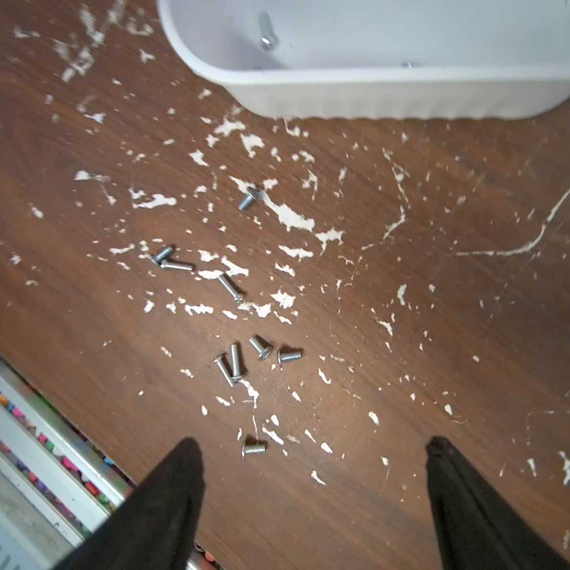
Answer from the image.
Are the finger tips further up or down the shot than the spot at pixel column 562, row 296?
down
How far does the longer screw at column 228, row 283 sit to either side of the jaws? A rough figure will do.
6cm left
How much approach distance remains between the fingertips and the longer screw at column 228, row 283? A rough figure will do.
14cm
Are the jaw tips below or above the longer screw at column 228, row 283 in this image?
below
